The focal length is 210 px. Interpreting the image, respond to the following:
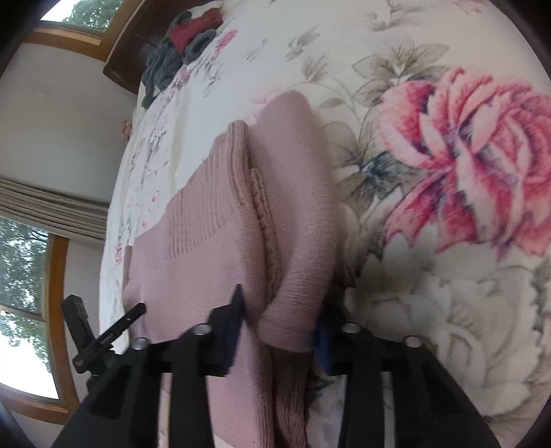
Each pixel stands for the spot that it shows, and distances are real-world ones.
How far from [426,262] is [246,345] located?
9.6cm

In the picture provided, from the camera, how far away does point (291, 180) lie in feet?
0.356

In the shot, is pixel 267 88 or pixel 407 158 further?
pixel 267 88

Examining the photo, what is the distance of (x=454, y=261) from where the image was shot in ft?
0.196

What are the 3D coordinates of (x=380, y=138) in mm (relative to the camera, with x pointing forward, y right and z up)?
(91, 53, 49)

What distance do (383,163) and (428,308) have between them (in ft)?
0.228

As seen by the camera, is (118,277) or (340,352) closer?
(340,352)

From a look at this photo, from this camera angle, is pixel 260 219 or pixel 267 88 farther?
pixel 267 88

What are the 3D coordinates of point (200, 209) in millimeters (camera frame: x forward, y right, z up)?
(164, -61, 20)

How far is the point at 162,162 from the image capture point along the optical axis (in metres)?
0.401

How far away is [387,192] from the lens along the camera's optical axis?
0.088 meters

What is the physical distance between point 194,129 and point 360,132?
30.2 cm

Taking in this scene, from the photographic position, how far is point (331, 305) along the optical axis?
0.092m

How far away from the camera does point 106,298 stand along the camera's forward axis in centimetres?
60.2

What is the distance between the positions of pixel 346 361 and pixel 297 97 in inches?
5.49

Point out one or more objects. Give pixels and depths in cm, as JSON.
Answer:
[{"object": "sweater", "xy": [295, 206], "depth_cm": 10.4}]

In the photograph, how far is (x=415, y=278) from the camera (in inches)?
2.91

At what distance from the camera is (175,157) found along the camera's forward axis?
35.0 centimetres
